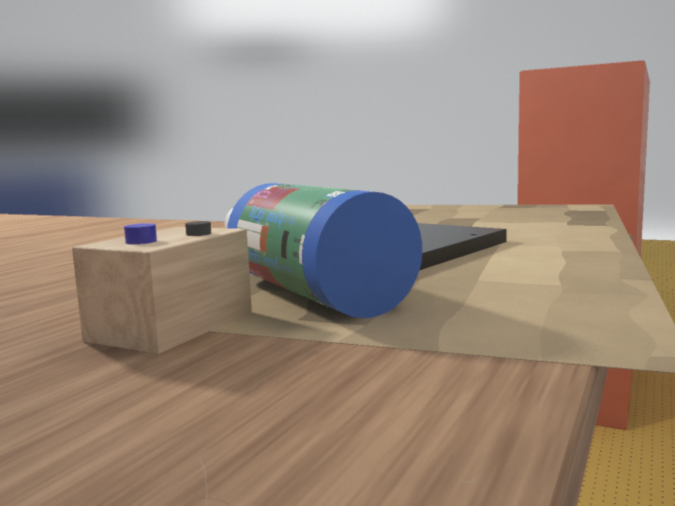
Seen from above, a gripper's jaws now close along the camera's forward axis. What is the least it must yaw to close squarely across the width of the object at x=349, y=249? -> 60°
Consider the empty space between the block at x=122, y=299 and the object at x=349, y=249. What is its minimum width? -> 1.5 centimeters
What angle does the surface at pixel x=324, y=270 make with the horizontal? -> 90°
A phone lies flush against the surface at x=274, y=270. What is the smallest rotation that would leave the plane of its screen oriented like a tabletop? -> 67°
